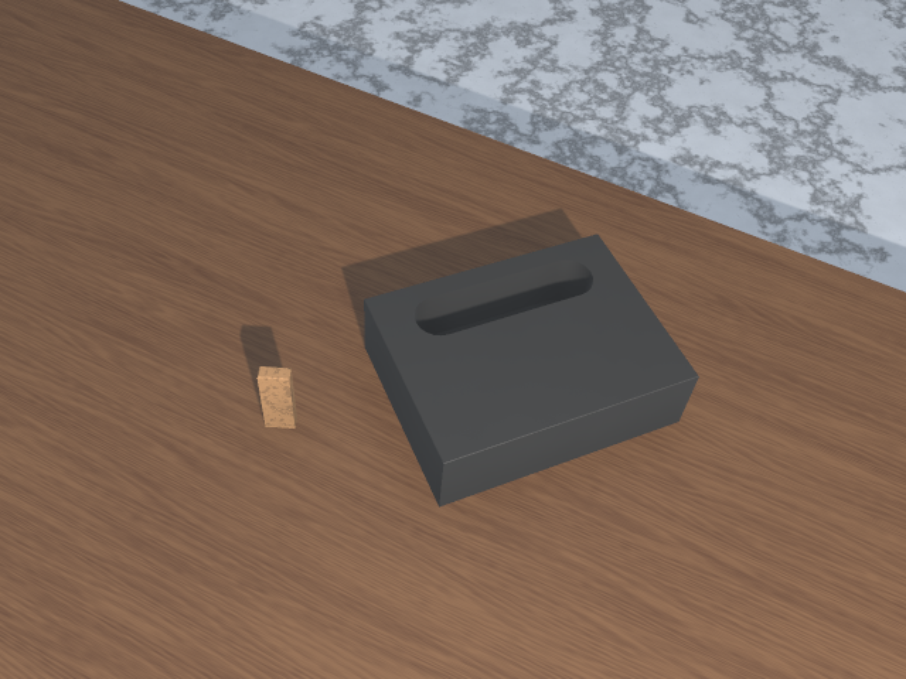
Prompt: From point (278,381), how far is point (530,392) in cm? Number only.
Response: 16.8

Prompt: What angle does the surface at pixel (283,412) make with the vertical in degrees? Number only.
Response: 0

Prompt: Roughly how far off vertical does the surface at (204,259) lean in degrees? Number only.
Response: 90

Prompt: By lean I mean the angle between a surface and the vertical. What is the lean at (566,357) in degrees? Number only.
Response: 90

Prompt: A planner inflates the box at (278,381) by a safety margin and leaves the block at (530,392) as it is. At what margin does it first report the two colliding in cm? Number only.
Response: 6.7

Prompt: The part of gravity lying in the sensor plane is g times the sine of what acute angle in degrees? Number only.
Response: 38

